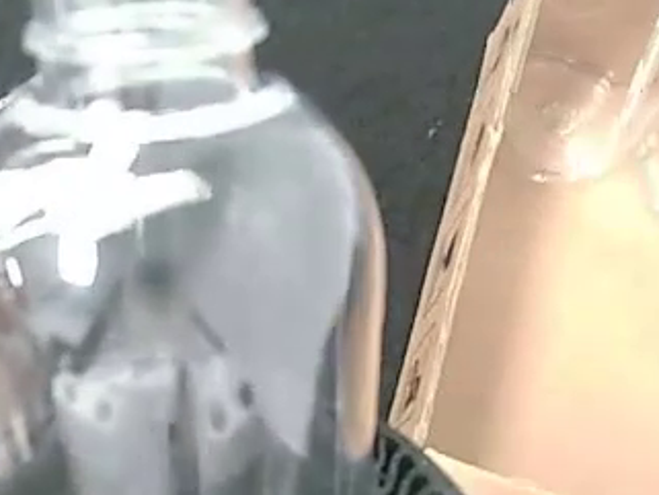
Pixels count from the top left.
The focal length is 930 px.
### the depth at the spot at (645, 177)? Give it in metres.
0.280 m

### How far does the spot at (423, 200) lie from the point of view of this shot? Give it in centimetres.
25.6 cm

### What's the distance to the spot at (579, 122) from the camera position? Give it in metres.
0.284 m

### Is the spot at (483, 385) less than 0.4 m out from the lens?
Yes

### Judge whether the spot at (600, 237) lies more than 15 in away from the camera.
No

